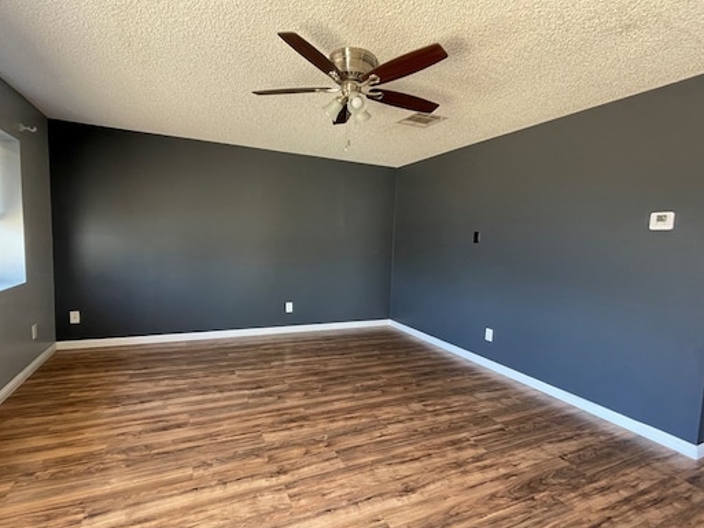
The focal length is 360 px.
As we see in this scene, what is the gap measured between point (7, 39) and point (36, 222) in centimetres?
173

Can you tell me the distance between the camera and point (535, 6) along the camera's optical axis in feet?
5.55

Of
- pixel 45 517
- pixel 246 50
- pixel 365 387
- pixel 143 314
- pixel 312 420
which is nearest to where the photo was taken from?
pixel 45 517

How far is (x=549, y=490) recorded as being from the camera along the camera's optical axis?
1912 millimetres

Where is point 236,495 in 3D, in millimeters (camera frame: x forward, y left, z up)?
(1748, 579, -1159)

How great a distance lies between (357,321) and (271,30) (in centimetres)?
389

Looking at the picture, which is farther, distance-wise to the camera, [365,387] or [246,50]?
[365,387]

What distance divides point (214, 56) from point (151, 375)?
2.63 m

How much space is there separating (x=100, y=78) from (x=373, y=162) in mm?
3216

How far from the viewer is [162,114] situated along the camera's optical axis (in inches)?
127

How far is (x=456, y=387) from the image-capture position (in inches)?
127

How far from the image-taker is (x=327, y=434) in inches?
92.7

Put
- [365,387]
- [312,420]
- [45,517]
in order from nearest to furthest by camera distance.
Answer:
[45,517] < [312,420] < [365,387]

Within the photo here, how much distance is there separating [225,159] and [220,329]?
6.69 ft

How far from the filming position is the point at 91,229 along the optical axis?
369cm

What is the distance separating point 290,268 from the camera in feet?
15.3

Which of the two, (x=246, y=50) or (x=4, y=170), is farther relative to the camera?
(x=4, y=170)

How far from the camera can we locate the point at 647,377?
2.52m

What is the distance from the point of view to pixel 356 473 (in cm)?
196

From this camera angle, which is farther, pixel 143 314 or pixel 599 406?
pixel 143 314

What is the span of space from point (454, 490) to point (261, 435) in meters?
1.21

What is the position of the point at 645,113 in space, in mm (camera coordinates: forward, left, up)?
(2537, -1982, 1019)

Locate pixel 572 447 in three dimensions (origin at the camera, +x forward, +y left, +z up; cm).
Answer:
(233, -141, -118)
